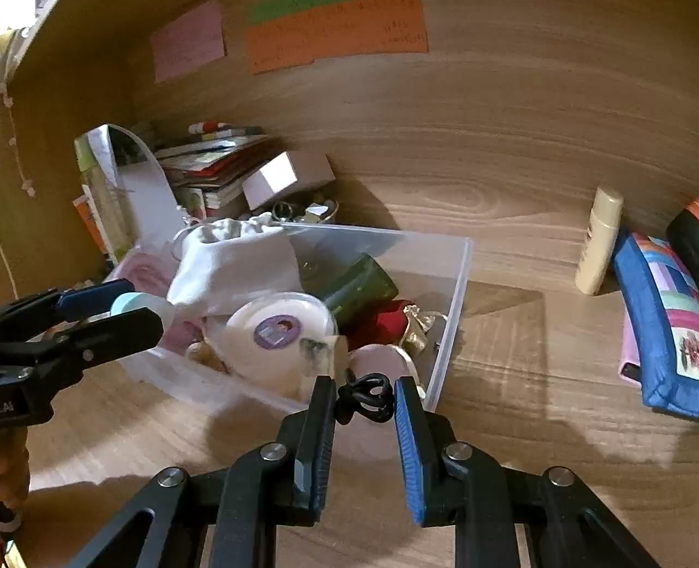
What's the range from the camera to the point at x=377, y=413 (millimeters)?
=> Depth: 111 mm.
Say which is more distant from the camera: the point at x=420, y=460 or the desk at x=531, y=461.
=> My answer is the desk at x=531, y=461.
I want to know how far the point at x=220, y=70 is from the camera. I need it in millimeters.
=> 338 mm.
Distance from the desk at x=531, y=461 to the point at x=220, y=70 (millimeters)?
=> It comes to 495 mm.
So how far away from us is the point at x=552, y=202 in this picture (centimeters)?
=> That's 28 cm.
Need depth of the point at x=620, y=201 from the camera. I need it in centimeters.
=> I'd estimate 20 cm.
